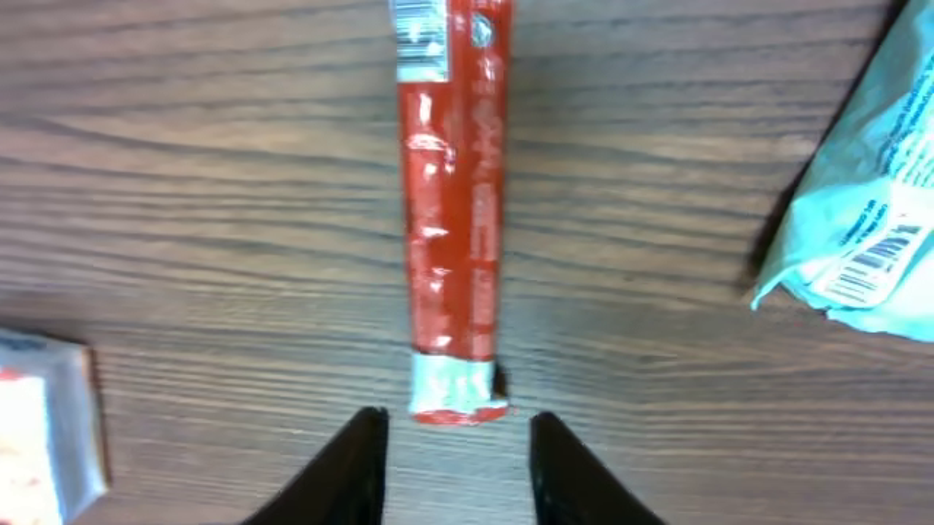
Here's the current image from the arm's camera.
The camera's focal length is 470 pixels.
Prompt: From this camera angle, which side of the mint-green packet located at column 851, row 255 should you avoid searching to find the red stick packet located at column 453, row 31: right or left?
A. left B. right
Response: B

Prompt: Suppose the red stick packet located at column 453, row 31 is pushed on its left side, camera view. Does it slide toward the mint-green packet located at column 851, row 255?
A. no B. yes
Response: B

